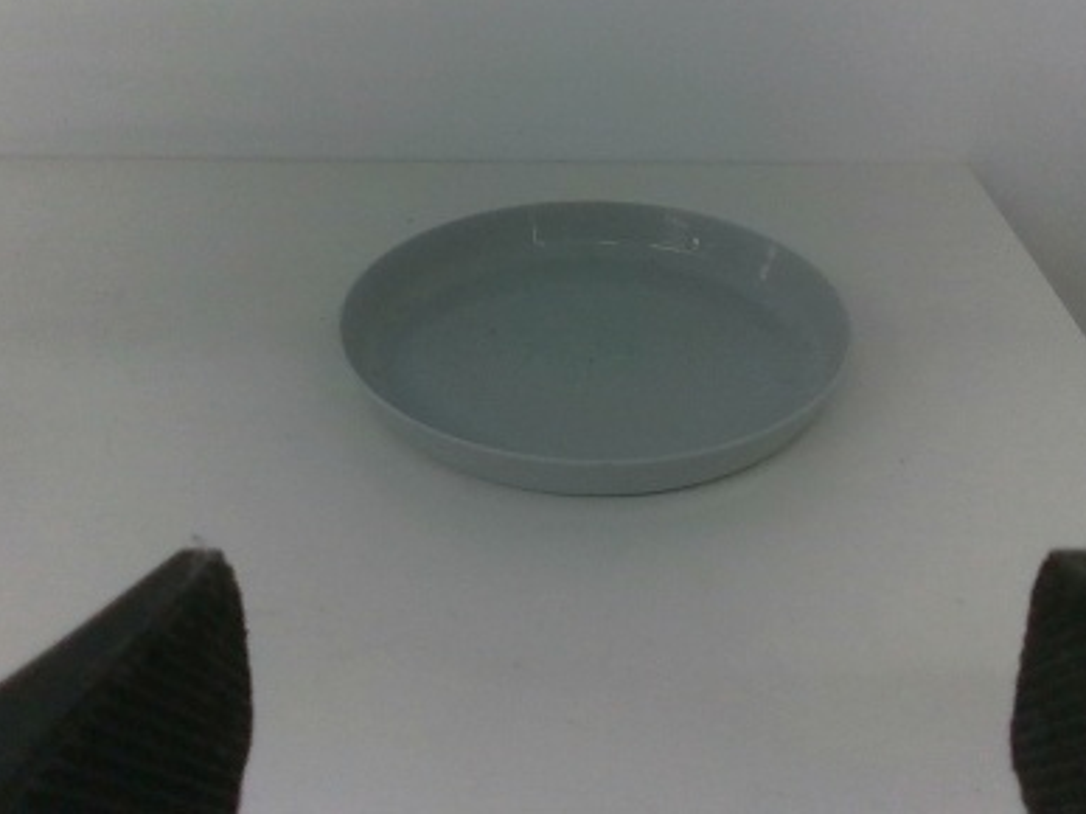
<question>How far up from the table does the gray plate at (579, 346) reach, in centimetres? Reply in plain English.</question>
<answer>The gray plate at (579, 346) rises 2.0 centimeters from the table.</answer>
